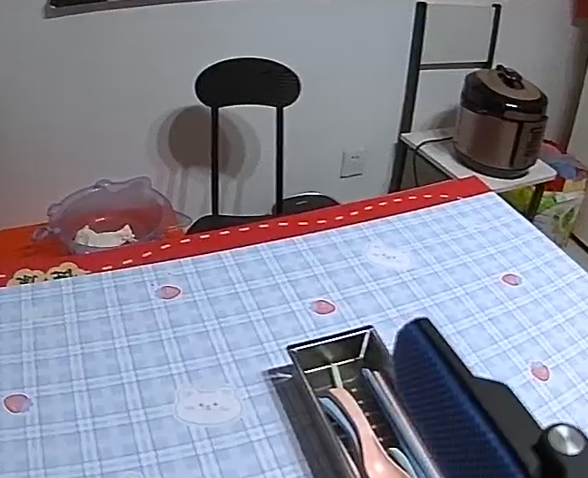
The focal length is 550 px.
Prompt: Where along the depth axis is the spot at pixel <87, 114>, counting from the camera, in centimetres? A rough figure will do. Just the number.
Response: 128

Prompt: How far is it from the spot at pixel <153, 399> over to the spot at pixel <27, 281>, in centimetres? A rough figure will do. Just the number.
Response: 24

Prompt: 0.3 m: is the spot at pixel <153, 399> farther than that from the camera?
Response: Yes

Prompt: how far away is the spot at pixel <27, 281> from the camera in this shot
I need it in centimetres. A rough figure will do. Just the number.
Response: 62

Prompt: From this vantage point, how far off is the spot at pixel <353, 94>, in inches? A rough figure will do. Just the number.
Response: 63

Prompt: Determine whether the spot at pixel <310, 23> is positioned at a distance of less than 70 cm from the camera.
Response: No

